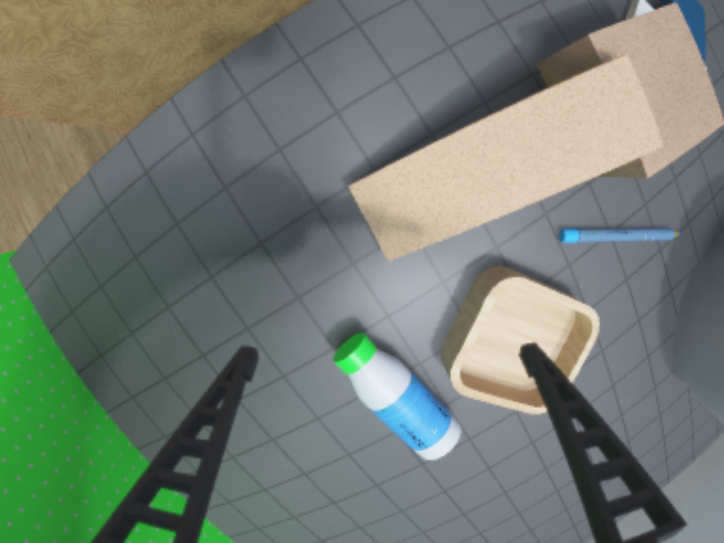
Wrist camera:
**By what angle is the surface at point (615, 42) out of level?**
0 deg

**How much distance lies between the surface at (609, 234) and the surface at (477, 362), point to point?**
152 millimetres

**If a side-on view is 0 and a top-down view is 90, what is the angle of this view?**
76 deg

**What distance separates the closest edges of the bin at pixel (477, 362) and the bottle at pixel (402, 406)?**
19 millimetres

